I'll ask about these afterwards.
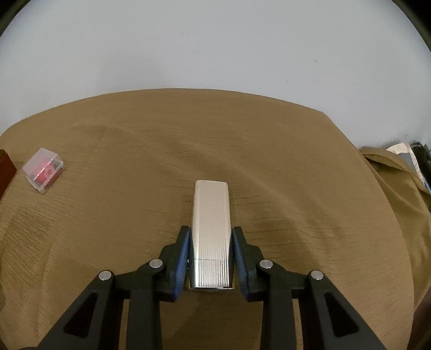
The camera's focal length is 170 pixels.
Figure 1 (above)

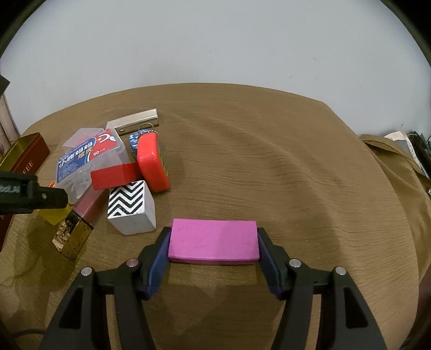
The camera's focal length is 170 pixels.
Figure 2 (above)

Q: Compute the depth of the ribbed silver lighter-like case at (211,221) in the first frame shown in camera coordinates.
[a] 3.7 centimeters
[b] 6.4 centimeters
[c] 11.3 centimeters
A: [c]
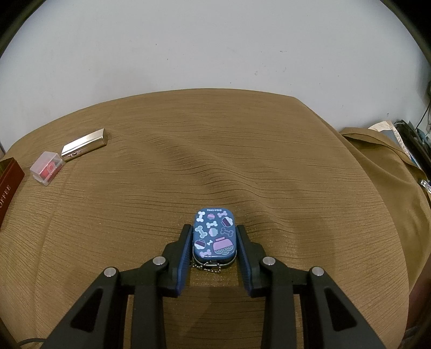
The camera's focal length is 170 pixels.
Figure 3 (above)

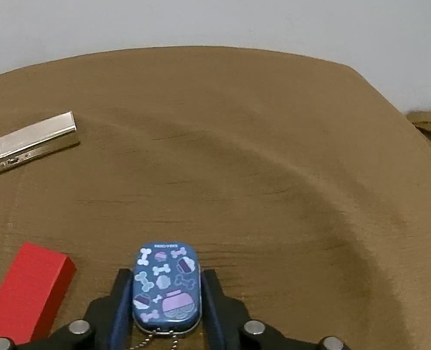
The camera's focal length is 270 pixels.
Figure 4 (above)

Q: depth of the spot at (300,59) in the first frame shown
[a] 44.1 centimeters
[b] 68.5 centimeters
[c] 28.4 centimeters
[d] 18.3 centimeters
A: [c]
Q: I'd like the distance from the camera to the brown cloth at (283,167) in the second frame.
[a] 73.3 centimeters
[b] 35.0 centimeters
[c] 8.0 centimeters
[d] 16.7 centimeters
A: [d]
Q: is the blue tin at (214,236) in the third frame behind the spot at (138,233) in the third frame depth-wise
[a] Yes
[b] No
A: [b]
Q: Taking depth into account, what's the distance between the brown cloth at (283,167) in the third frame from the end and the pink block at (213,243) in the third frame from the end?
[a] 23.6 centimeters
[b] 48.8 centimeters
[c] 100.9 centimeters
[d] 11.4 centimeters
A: [d]
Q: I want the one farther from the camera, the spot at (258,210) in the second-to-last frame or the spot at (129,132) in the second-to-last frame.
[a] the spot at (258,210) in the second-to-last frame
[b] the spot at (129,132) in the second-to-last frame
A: [b]
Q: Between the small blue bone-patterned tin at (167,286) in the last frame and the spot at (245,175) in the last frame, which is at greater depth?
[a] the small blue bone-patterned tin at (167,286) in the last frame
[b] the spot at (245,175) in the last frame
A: [b]
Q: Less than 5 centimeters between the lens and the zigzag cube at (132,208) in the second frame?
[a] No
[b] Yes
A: [a]
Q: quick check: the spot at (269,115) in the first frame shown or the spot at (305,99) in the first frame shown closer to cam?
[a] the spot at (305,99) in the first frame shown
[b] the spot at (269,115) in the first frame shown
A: [b]
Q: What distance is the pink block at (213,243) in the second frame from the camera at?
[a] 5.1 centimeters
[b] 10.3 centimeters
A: [b]
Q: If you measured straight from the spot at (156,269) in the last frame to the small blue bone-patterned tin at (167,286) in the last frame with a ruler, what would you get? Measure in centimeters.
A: 0.9 centimeters.
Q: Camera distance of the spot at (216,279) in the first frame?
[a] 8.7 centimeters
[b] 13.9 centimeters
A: [a]
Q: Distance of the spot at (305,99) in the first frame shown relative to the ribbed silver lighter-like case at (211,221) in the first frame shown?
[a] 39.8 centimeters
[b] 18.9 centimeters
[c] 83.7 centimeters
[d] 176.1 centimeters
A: [a]
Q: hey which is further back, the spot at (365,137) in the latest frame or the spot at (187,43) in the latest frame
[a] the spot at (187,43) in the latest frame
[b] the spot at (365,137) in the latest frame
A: [a]
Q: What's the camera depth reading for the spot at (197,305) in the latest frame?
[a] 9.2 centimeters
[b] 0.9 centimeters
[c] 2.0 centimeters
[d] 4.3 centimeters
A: [a]
